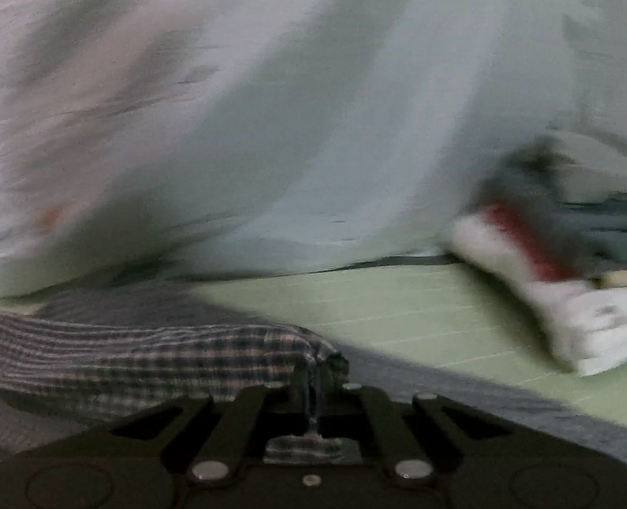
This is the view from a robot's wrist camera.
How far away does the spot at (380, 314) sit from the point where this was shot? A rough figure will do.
around 41 cm

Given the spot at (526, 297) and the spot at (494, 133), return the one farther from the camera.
the spot at (494, 133)

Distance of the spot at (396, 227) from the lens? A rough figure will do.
around 48 cm

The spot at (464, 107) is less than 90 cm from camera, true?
yes

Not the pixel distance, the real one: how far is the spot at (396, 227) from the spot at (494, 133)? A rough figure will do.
around 20 cm

